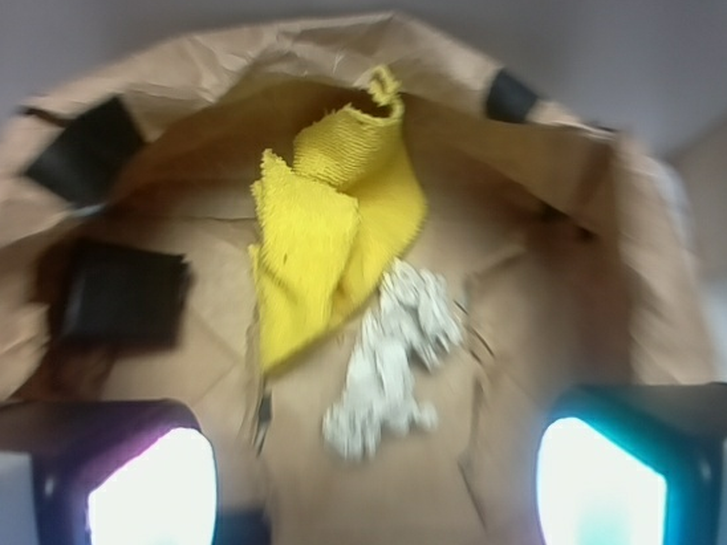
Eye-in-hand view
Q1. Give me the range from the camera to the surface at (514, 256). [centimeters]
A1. 23.0 cm

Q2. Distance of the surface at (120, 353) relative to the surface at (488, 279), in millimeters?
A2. 184 mm

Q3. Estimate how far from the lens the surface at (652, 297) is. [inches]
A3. 5.1 in

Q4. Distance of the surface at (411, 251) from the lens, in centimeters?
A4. 22.5 cm

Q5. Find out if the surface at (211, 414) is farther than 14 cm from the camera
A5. Yes

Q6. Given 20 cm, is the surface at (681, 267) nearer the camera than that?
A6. Yes

